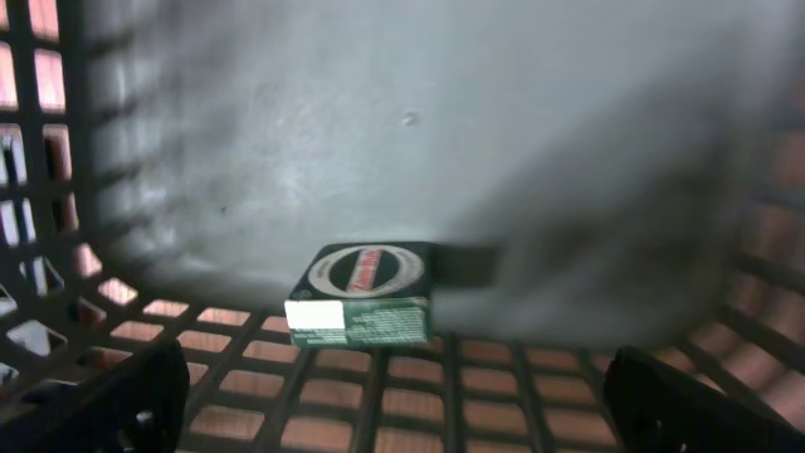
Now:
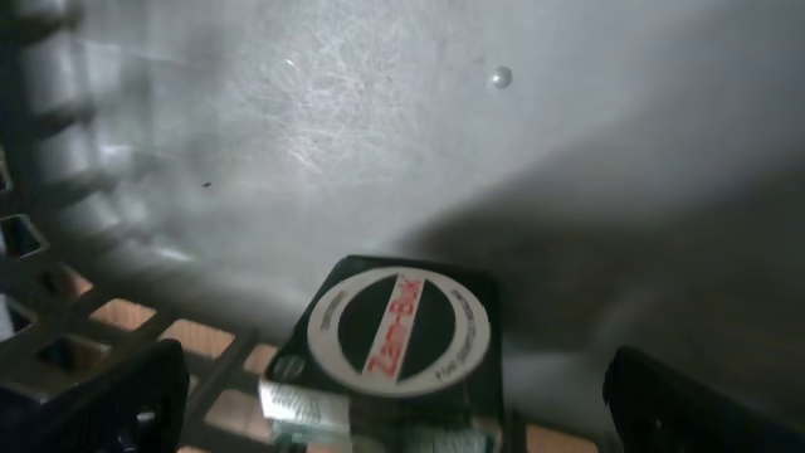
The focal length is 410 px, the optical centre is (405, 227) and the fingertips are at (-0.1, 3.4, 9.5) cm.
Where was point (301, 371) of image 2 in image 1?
[310, 295]
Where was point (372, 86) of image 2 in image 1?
[333, 131]
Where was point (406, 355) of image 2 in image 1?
[371, 277]
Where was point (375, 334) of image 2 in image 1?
[351, 275]
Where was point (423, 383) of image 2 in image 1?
[384, 289]
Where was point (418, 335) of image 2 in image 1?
[378, 272]
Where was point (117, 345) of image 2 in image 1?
[167, 326]
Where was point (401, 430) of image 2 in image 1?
[372, 310]
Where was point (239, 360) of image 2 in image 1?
[257, 325]
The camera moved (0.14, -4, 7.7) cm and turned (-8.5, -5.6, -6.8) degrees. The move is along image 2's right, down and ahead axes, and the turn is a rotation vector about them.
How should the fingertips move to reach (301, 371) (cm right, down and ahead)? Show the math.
Match in image 1: (310, 295)
Lens distortion: small
With the camera's turn undone = (310, 295) rotated by (8.5, 5.6, 6.8) degrees = (349, 224)
Parallax in y = 224 - 371 = -147 px
Pixels from centre = 224 - 227 = -3 px
Depth = (focal length * move down - pixels from centre * move ahead) / parallax = (410 * (-4) - (-3) * 7.7) / (-147) = (-1640 - (-23.1)) / (-147) = -1616.9 / (-147) = 11.0 cm
Right of the camera = (x - centre x) * depth / focal length = (301 - 405) * 11.0 / 410 = -2.8 cm
Down from the camera = (y - centre y) * depth / focal length = (371 - 227) * 11.0 / 410 = 3.9 cm
Offset = (right, down, depth) - fingertips = (-2.8, 3.9, 11.0) - (-0.1, 3.4, 9.5) = (-2.7, 0.5, 1.5) cm
Is that point where the fingertips would close? maybe
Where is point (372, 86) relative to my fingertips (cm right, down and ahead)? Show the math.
Match in image 1: (333, 131)
Lens distortion: small
With the camera's turn undone = (333, 131) rotated by (8.5, 5.6, 6.8) degrees = (387, 60)
Parallax in y = 60 - 86 = -26 px
Pixels from centre = 60 - 227 = -167 px
Depth = (focal length * move down - pixels from centre * move ahead) / parallax = (410 * (-4) - (-167) * 7.7) / (-26) = (-1640 - (-1285.9)) / (-26) = -354.1 / (-26) = 13.6 cm
Right of the camera = (x - centre x) * depth / focal length = (372 - 405) * 13.6 / 410 = -1.1 cm
Down from the camera = (y - centre y) * depth / focal length = (86 - 227) * 13.6 / 410 = -4.7 cm
Offset = (right, down, depth) - fingertips = (-1.1, -4.7, 13.6) - (-0.1, 3.4, 9.5) = (-1.0, -8.1, 4.1) cm
Is that point where the fingertips would close? no
